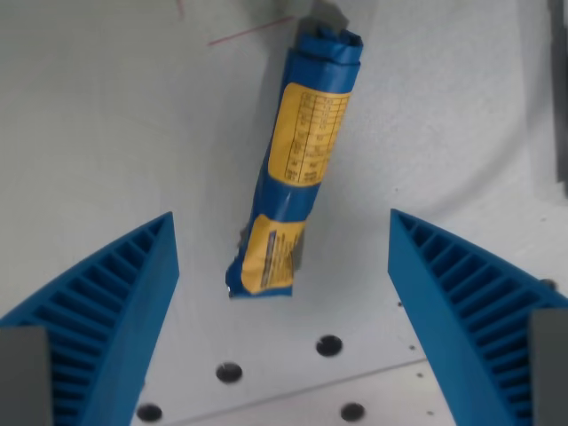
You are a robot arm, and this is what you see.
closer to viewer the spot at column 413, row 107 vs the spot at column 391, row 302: spot at column 413, row 107
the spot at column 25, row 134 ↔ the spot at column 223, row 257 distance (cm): 12.8
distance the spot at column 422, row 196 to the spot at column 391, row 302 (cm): 7.5
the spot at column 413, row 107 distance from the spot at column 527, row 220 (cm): 10.2
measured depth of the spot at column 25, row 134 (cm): 29.1
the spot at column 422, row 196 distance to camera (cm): 31.5
